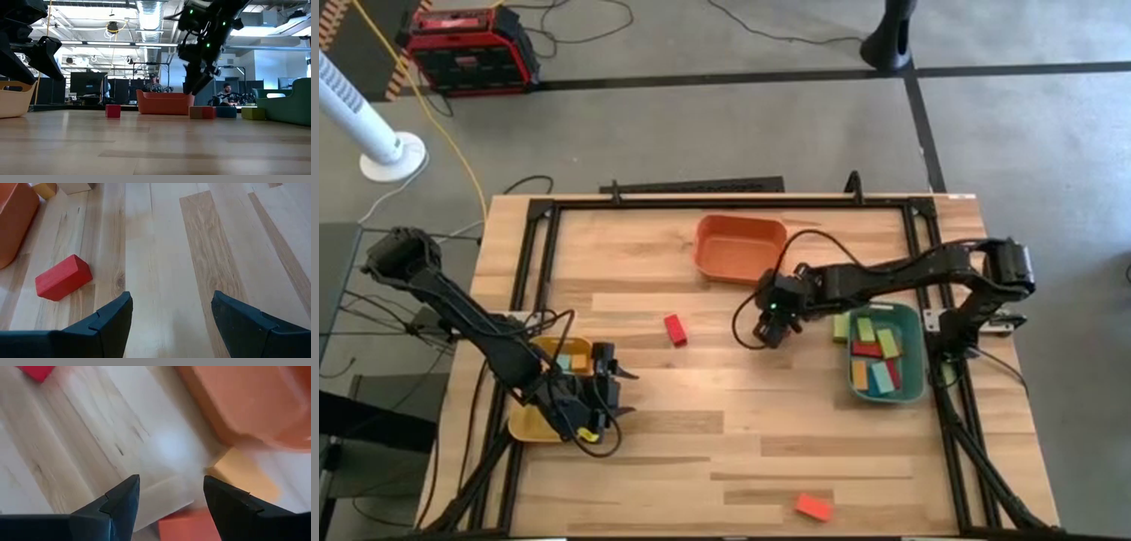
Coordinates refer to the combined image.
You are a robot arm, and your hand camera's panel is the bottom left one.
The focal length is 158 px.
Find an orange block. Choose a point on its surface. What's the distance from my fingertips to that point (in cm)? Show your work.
Where the fingertips would meet: at (172, 481), depth: about 10.9 cm
Orange block: at (243, 479), depth: about 14.2 cm
Forward = object depth - fingertip depth = 14.2 - 10.9 = 3.3 cm
Right of the fingertips: about 6.8 cm
Down from the fingertips: about 0.4 cm
Distance = sqrt(forward^2 + right^2 + down^2) = sqrt(3.3^2 + 6.8^2 + 0.4^2) = 7.6 cm
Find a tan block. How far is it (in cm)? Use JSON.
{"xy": [162, 493], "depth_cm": 16.8}
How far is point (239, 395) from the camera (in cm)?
18.3
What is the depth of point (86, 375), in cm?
18.6
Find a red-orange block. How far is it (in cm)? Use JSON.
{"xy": [189, 525], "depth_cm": 14.2}
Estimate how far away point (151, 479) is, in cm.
17.0
